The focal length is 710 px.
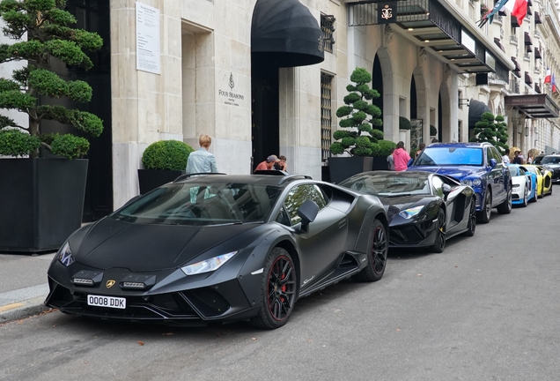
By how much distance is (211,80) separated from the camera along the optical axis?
55.1 feet

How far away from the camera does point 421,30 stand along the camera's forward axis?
1163 inches

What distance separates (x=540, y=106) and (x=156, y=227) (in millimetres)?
57795

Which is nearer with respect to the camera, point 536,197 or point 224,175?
point 224,175

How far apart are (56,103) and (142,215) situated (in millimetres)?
7592

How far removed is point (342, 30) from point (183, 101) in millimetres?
9665

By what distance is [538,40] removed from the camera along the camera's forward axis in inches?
3024

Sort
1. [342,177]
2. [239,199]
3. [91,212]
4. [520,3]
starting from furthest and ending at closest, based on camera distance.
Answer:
[520,3]
[342,177]
[91,212]
[239,199]

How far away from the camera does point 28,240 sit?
9914mm

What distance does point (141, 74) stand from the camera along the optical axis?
559 inches

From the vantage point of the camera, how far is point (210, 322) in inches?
220

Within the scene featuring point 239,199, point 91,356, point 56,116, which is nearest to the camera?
point 91,356

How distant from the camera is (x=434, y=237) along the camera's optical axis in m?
10.8

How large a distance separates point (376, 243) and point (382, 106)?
22.7m

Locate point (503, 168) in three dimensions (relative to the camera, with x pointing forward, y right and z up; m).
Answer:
(17.58, 5.54, 0.54)

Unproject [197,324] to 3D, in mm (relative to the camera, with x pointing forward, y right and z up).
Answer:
(5629, -654, -1067)

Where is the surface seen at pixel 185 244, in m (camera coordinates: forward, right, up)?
(5.89, -0.79, -0.45)

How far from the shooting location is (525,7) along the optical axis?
44844 mm

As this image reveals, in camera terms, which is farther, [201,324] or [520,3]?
[520,3]

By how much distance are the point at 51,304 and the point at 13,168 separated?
4449 mm

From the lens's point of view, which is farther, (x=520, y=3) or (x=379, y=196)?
(x=520, y=3)

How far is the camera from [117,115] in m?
14.1

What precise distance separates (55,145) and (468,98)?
41.8 metres
